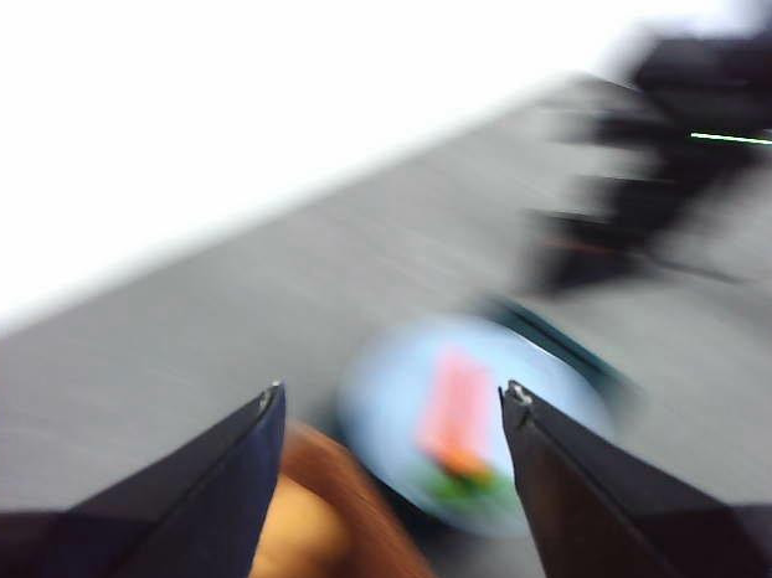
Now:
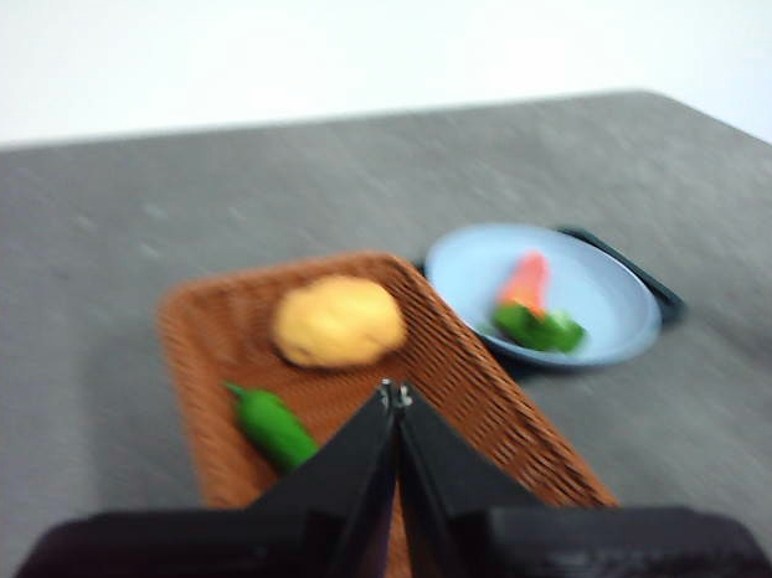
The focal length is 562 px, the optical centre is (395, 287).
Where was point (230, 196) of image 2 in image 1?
[156, 349]
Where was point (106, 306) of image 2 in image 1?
hidden
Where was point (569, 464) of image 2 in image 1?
out of view
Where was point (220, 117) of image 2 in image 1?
[136, 248]
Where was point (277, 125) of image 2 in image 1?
[197, 237]
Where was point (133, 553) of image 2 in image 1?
on the gripper
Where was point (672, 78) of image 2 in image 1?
[593, 57]
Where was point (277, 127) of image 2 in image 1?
[197, 239]
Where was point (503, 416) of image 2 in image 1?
out of view
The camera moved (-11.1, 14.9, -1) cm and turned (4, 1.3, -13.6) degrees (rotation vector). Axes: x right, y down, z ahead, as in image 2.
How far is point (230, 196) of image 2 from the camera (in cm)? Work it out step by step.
Same point in image 1: (156, 349)
Lens distortion: small
Corrected for the turn = (156, 349) rotated by (-4, -1.3, 13.6) degrees = (127, 329)
Disparity in y = 329 - 196 = 133 px
Pixels from centre = 329 - 287 = 42 px
Depth = (focal length * move down - pixels from centre * move ahead) / disparity = (562 * 14.9 - 42 * (-1)) / 133 = (8373.8 - (-42)) / 133 = 8415.8 / 133 = 63.3 cm
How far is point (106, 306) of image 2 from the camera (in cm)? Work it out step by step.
Same point in image 1: hidden, so can't triangulate
Estimated depth: about 47.1 cm
